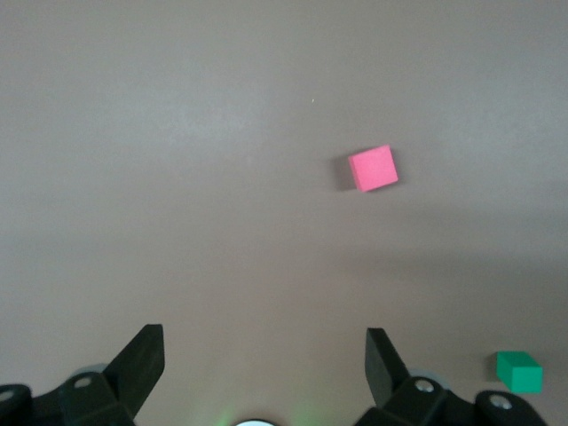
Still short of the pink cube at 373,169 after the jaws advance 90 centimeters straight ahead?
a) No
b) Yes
a)
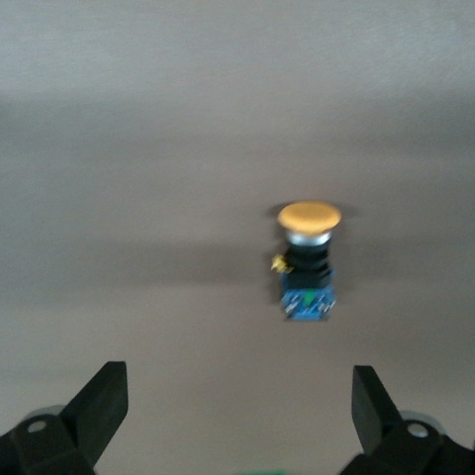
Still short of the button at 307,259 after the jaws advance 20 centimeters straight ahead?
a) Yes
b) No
b)
